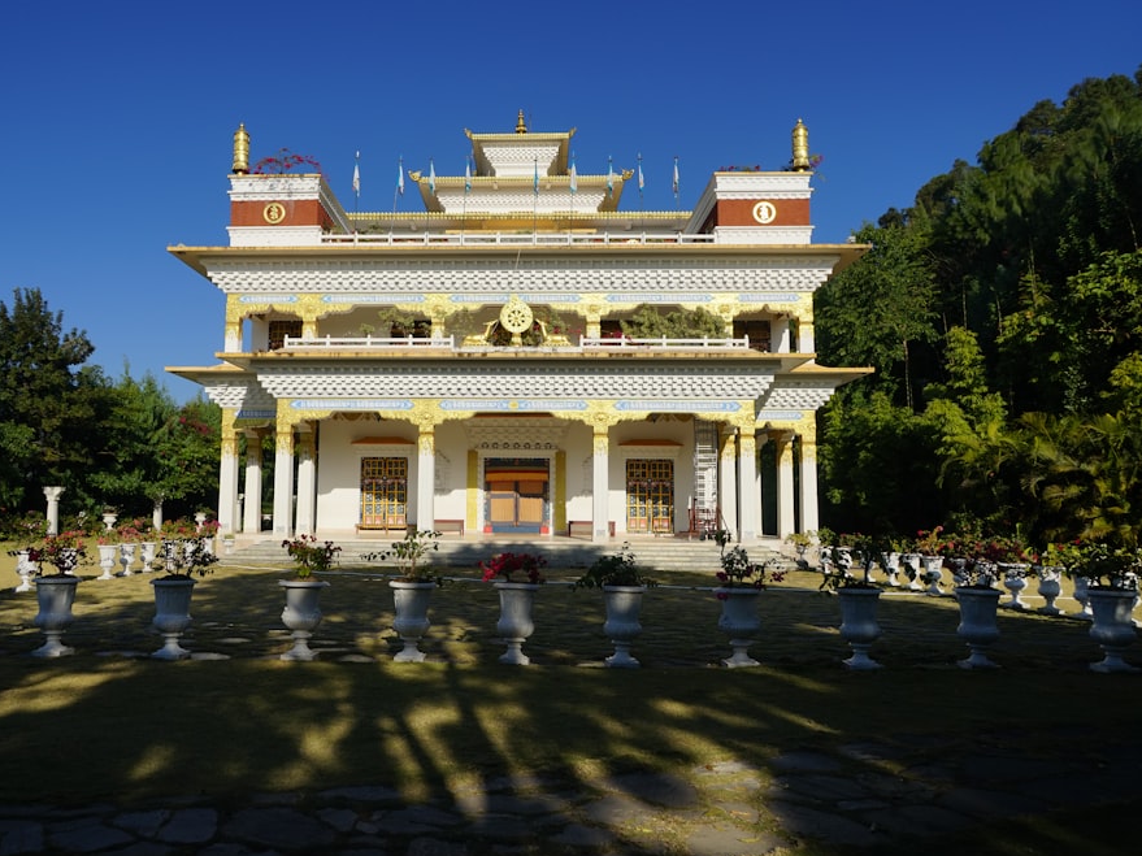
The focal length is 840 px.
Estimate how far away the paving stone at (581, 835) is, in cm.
360.2
